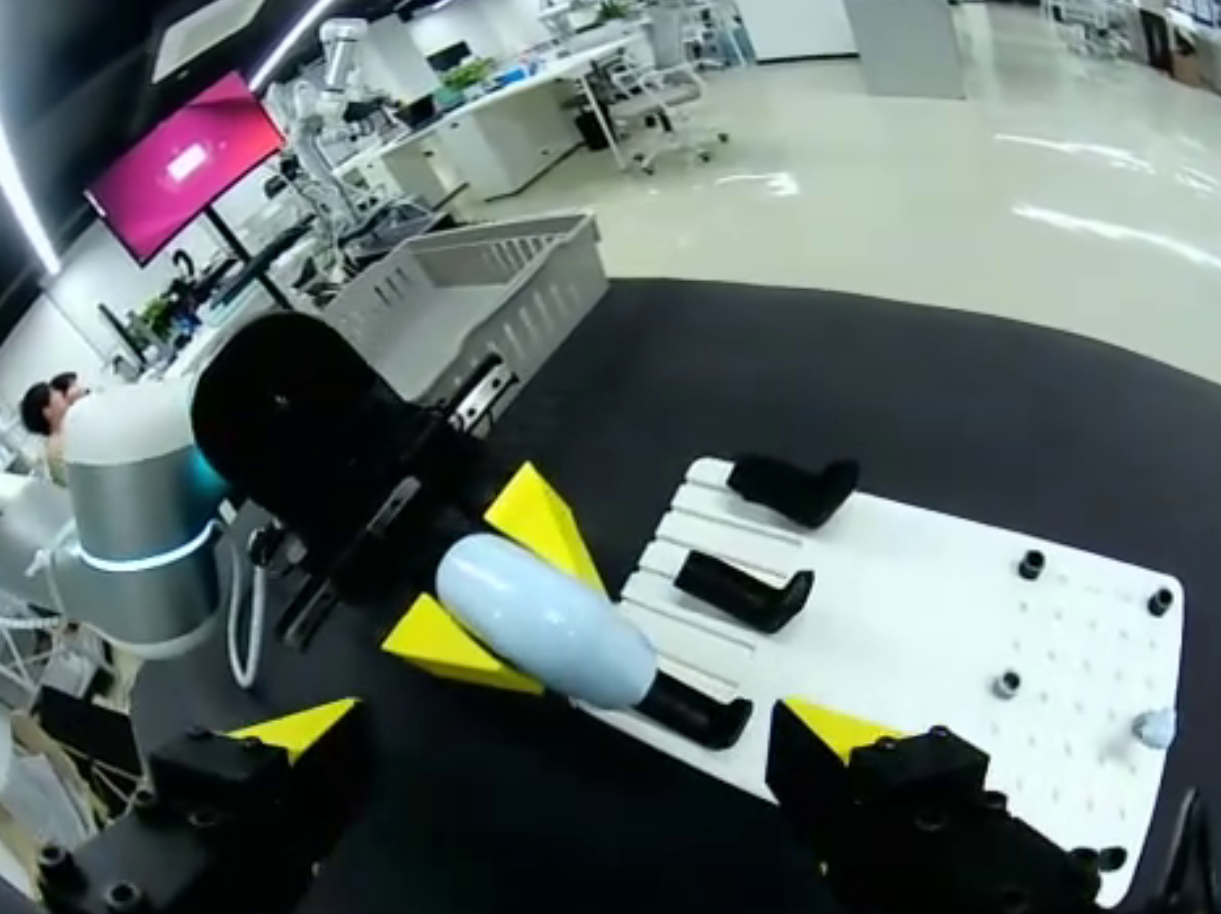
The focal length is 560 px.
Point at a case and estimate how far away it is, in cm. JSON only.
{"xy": [546, 621], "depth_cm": 11.5}
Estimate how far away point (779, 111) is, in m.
2.669
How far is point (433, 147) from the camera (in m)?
3.704
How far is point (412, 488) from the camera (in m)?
0.191
